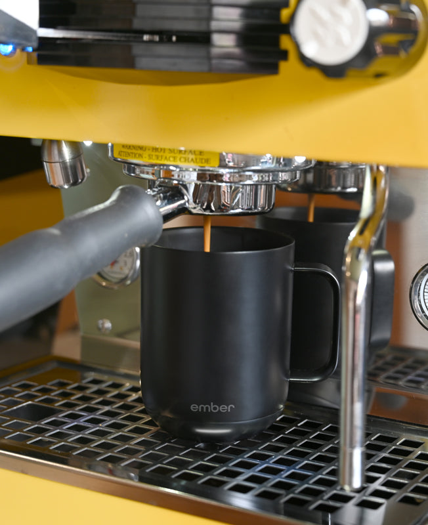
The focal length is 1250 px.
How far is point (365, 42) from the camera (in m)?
0.516
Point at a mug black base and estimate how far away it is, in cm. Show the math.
Location: (214, 428)
Edges: (161, 427), (275, 420)
Size in the image = √((275 − 161)² + (427 − 420)²) = 114 px
Actual size ≈ 6.0 cm
Distance from the camera = focal length × actual size / size in the image = 1250 × 6.0 / 114 = 65.8 cm
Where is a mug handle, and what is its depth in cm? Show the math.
Location: (335, 325)
Edges: (320, 380), (325, 265)
Size in the image = √((325 − 320)² + (380 − 265)²) = 115 px
Actual size ≈ 6.2 cm
Distance from the camera = focal length × actual size / size in the image = 1250 × 6.2 / 115 = 67.4 cm
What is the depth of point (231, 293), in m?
0.636
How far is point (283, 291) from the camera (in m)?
0.655
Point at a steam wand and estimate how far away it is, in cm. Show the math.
Location: (358, 325)
Edges: (344, 488), (371, 165)
Size in the image = √((371 − 344)² + (488 − 165)²) = 324 px
Actual size ≈ 14.3 cm
Distance from the camera = focal length × actual size / size in the image = 1250 × 14.3 / 324 = 55.2 cm
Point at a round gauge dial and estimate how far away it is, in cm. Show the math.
Location: (120, 270)
Edges: (100, 284), (139, 256)
Size in the image = √((139 − 100)² + (284 − 256)²) = 48 px
Actual size ≈ 3.1 cm
Distance from the camera = focal length × actual size / size in the image = 1250 × 3.1 / 48 = 80.7 cm
